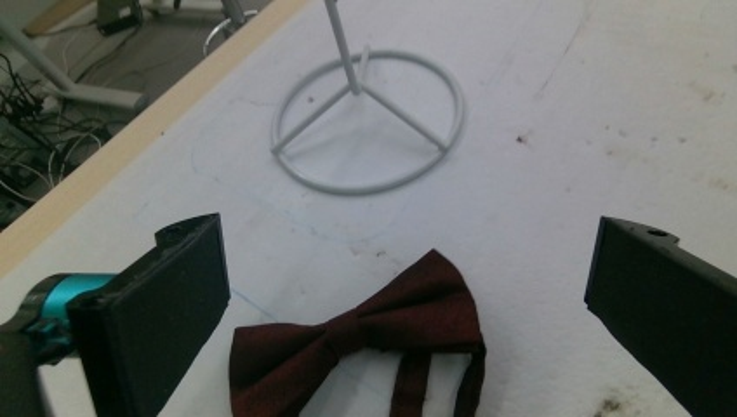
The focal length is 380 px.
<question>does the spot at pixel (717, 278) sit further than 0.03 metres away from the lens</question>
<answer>Yes.</answer>
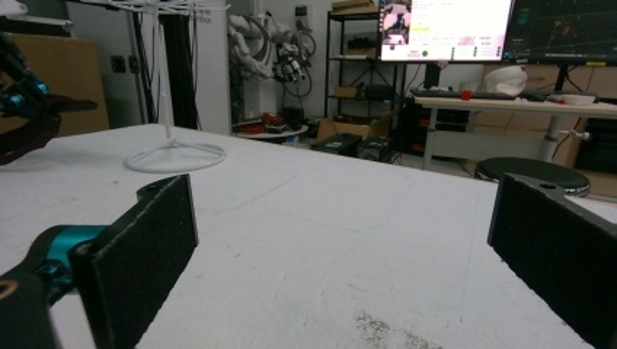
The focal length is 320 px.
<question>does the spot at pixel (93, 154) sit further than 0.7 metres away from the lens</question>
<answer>No.</answer>
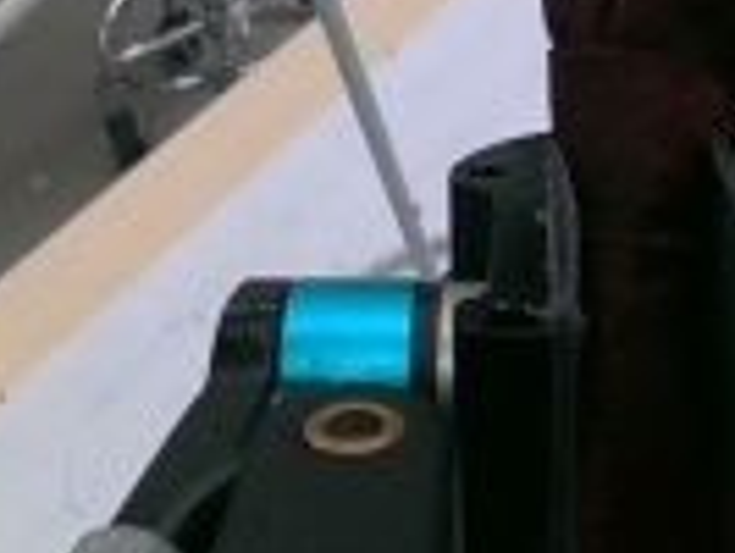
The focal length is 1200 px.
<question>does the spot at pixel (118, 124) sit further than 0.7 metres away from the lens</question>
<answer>Yes.</answer>
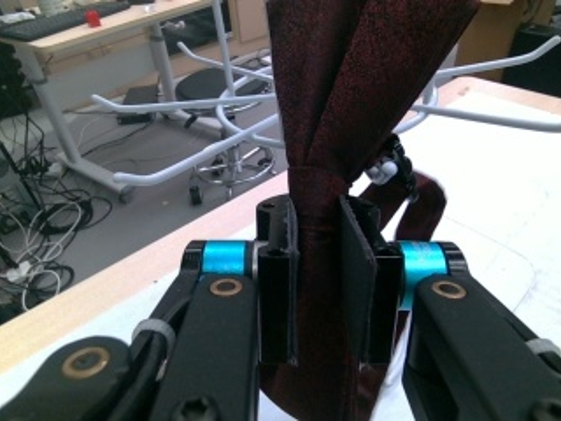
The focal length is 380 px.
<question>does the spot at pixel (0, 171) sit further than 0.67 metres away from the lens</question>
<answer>Yes.</answer>
